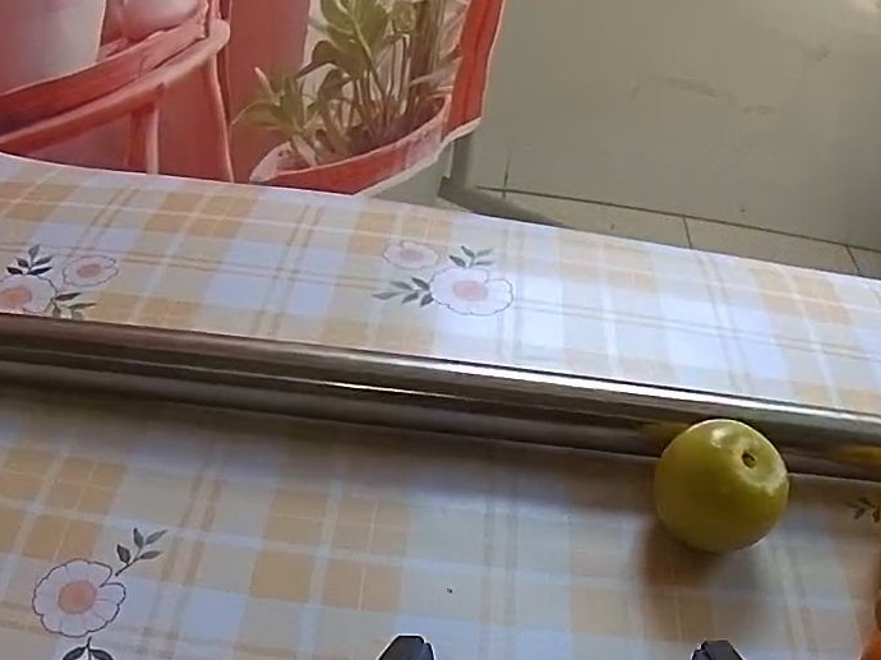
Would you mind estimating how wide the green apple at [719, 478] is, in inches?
1.9 in
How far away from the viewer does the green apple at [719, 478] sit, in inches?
12.6 in
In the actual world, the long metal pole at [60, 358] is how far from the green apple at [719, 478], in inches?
9.8 in
